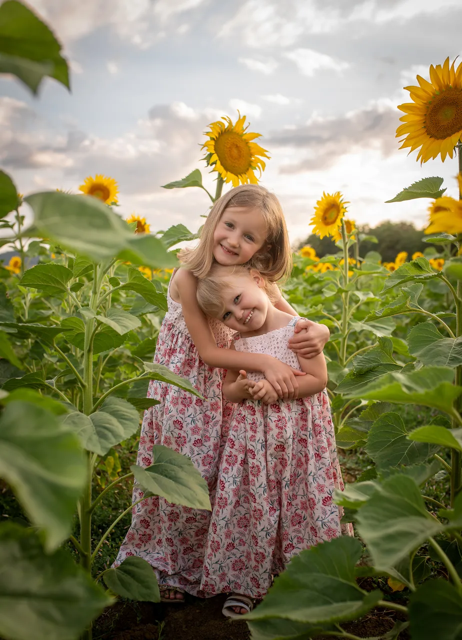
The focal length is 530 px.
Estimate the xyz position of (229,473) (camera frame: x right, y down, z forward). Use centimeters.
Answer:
(-1, 55, 189)

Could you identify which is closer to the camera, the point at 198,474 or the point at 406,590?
the point at 198,474

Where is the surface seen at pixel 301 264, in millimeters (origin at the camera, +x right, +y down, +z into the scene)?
(719, -561, 5352)

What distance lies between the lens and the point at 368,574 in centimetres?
90

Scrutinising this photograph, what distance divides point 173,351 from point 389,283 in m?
0.89

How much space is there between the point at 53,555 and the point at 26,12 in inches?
26.8

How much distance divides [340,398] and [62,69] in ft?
6.13

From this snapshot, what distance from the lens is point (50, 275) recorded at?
1.48 meters

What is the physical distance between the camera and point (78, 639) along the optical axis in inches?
53.7

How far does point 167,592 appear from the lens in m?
1.90

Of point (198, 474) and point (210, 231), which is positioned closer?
point (198, 474)

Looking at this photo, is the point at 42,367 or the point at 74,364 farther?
the point at 42,367

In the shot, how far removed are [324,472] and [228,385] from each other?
458 millimetres

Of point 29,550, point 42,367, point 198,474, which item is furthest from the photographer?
point 42,367

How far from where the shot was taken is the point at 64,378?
2.43 metres

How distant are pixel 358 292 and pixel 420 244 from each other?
35.0ft

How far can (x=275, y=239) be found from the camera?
2.14 meters

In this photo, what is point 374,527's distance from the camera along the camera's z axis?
793 mm

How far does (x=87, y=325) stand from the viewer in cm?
142

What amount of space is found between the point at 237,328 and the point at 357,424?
0.54 m

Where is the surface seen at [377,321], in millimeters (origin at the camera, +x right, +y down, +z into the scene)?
(757, 9, 2727)

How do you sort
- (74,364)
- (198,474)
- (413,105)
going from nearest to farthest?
(198,474) → (413,105) → (74,364)

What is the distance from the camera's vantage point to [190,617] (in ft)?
5.82
